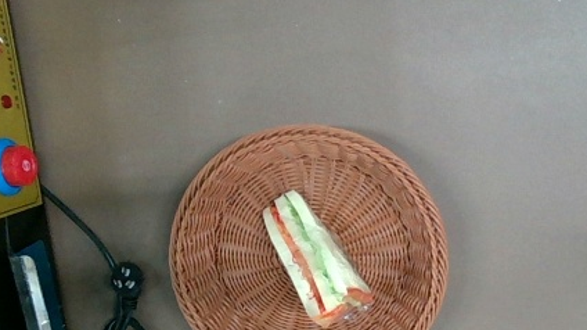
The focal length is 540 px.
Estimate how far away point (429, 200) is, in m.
0.543
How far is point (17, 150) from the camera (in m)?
0.541
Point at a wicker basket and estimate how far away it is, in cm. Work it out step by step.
Position in the image: (220, 318)
Edge pixels: (169, 259), (447, 259)
Size in the image = 447 - 169 = 278 px
True size ≈ 29.3 cm
Depth = focal length · true size / size in the image = 540 · 29.3 / 278 = 56.9 cm
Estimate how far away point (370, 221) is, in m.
0.591
